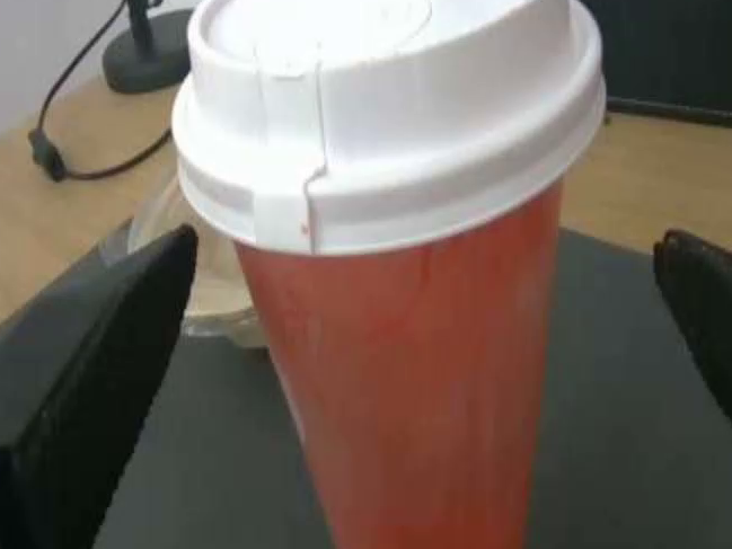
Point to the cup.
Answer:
(400, 291)

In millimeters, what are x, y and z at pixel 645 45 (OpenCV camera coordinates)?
(210, -129, 393)

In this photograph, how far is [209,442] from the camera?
0.28 m

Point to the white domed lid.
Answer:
(389,77)

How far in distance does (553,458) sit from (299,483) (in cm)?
11.6

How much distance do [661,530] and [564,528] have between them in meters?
0.04

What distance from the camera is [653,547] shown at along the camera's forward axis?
0.677 ft

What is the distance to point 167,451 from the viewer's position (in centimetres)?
28.2

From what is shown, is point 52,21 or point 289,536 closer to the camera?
point 289,536

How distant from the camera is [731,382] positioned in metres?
0.10

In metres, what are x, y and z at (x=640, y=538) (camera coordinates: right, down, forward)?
(0.107, 0.077, 0.210)

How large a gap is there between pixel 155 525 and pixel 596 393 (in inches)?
8.35

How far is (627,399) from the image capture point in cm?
25.1

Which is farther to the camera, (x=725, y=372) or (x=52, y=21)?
(x=52, y=21)

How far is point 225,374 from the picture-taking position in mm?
312

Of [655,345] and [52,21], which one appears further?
[52,21]

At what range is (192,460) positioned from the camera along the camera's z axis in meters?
0.28

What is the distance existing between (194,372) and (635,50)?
356mm

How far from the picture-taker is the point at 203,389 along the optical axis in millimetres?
307
